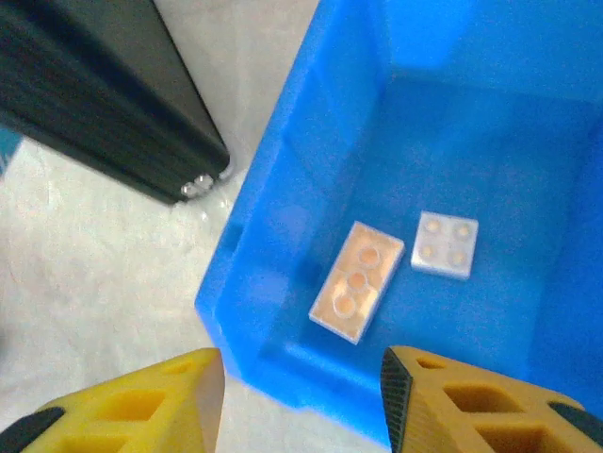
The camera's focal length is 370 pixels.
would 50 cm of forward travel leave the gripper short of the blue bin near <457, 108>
no
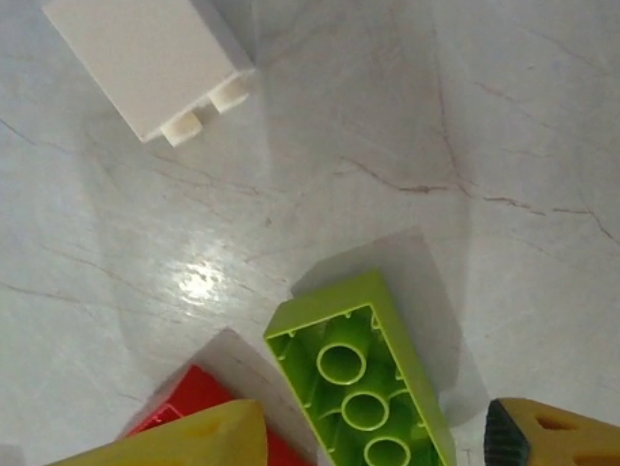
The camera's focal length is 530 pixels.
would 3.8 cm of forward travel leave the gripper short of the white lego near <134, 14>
yes
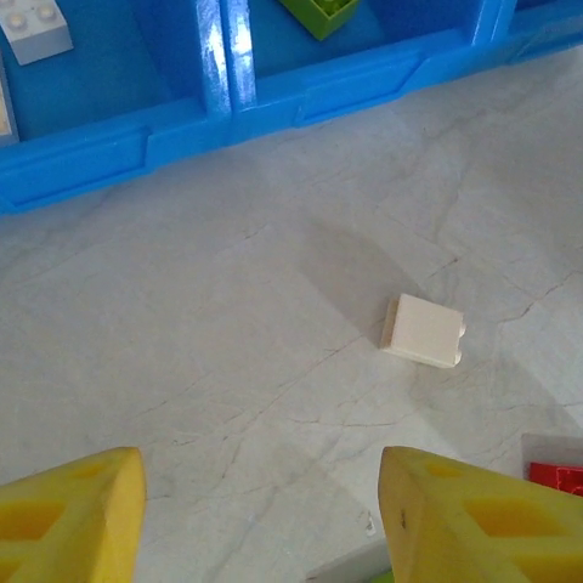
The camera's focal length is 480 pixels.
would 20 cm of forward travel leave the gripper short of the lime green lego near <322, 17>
yes
